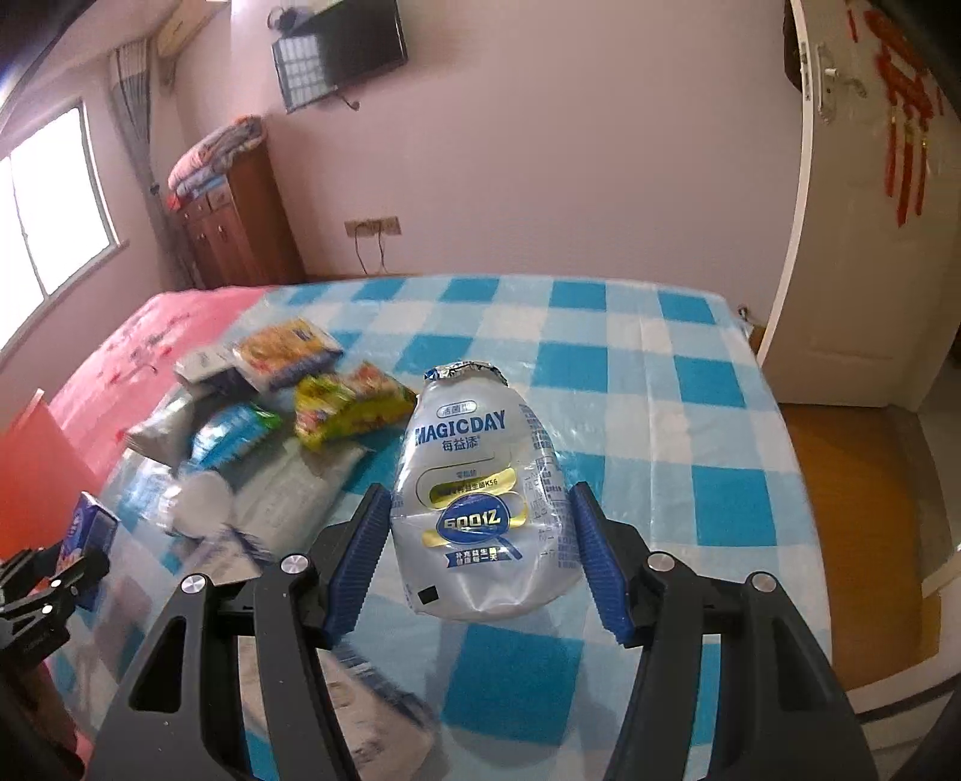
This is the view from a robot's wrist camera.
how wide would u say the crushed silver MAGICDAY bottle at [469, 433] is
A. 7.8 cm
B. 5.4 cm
B.
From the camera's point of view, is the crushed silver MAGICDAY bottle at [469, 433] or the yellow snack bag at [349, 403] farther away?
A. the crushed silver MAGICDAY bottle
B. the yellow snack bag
B.
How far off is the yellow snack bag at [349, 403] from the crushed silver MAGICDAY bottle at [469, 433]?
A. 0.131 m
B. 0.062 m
A.
